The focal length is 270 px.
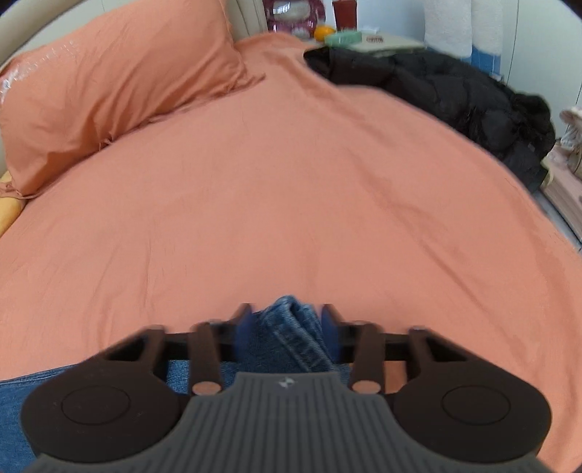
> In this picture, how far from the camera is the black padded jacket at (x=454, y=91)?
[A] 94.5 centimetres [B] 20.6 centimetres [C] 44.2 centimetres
C
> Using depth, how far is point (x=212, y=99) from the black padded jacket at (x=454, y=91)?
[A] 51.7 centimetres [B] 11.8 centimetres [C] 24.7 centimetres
A
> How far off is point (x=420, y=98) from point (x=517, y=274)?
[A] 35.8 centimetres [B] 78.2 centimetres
A
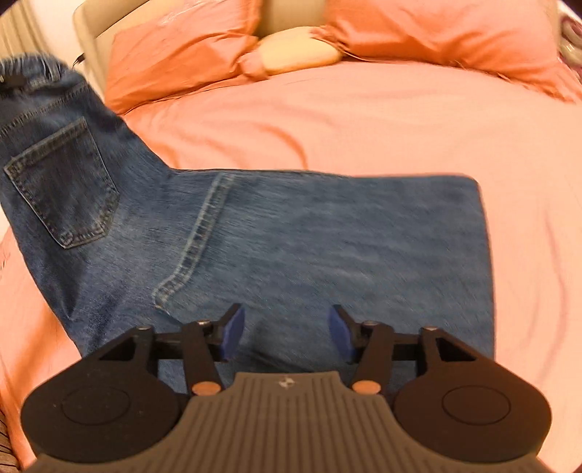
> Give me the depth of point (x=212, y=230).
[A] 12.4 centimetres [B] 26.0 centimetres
B
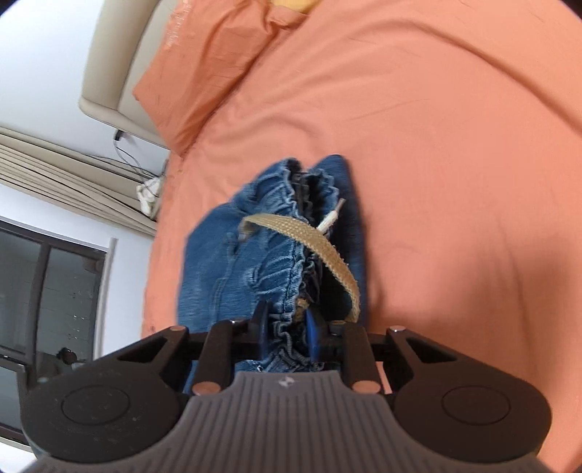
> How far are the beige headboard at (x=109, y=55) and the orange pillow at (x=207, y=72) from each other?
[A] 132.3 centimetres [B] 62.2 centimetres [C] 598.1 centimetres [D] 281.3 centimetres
B
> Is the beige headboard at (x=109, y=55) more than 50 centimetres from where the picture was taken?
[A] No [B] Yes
B
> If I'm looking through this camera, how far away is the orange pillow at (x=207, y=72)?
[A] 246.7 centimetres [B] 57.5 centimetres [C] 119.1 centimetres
B
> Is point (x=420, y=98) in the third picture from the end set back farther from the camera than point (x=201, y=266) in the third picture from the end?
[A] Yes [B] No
A
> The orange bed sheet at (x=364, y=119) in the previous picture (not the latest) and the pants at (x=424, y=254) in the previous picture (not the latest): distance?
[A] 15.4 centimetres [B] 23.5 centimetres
B
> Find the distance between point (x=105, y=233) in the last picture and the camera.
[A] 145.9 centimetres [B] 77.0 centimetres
A
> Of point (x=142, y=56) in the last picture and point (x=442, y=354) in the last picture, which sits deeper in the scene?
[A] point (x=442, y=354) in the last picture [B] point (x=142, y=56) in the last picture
B
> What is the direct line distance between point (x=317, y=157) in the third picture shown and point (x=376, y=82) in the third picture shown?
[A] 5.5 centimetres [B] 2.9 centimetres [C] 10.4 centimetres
C
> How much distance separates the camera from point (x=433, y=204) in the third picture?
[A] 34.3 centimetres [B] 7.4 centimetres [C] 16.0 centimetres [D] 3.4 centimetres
C
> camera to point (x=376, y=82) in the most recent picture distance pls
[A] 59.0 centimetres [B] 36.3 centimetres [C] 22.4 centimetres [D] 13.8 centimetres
C
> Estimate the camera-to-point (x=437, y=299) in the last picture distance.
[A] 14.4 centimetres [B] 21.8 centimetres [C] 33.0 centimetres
A
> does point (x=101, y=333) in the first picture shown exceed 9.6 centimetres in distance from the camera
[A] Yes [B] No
A
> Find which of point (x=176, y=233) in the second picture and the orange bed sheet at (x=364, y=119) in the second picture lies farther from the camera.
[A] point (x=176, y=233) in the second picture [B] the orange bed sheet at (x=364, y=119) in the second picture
B
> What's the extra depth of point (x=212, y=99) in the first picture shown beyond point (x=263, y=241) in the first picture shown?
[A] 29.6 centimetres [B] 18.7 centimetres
B
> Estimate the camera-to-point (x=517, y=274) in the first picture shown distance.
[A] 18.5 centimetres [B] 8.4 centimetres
A
